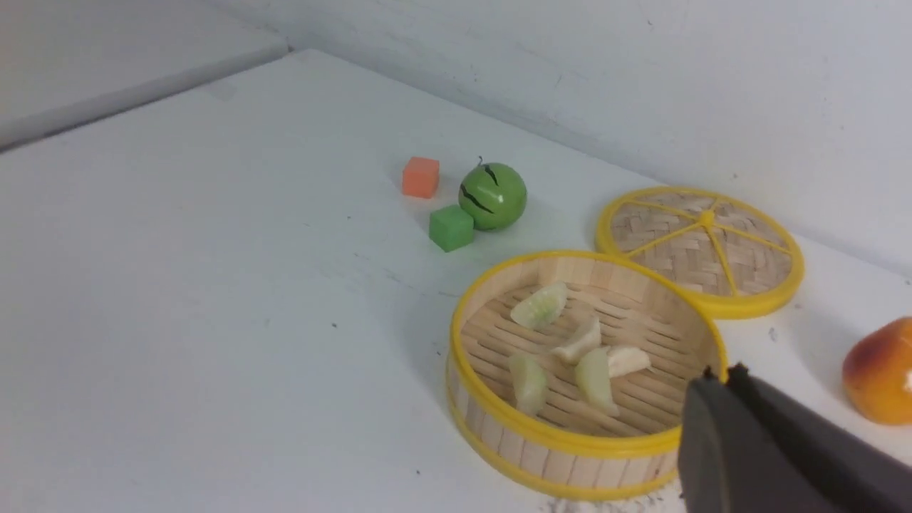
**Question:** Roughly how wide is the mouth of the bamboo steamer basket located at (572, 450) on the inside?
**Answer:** approximately 21 centimetres

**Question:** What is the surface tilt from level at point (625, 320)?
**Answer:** approximately 2 degrees

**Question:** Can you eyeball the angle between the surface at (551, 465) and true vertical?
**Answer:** approximately 2 degrees

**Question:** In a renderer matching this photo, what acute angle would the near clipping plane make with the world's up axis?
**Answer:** approximately 38 degrees

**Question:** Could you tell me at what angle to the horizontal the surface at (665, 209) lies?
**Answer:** approximately 10 degrees

